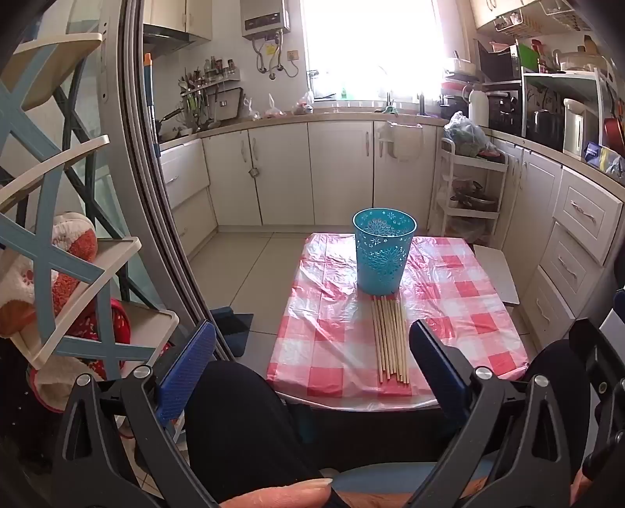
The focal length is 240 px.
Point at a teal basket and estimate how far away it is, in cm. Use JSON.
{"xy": [376, 267], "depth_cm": 47.3}
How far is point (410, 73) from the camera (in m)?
1.375
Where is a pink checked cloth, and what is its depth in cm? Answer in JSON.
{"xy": [324, 364], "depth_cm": 38.2}
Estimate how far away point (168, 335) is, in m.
0.357
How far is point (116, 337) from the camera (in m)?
0.278
